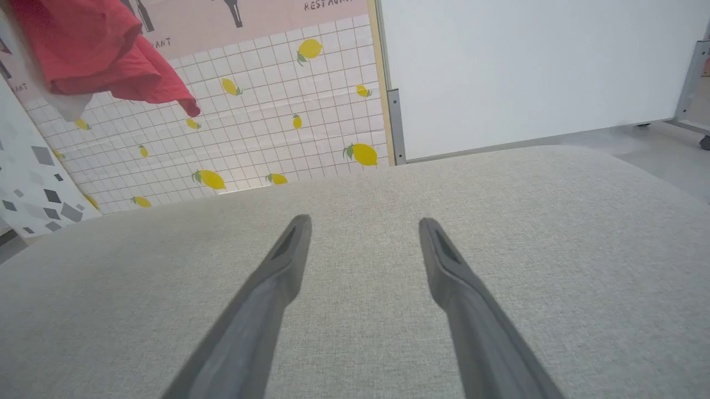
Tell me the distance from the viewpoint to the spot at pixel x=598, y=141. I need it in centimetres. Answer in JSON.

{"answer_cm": 111.4}

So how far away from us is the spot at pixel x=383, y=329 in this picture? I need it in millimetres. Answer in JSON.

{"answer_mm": 208}

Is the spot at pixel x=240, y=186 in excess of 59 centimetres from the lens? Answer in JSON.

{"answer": true}

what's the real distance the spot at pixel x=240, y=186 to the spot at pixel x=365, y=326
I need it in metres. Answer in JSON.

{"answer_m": 0.941}

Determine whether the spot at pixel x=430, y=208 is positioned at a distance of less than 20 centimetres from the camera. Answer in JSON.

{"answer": false}

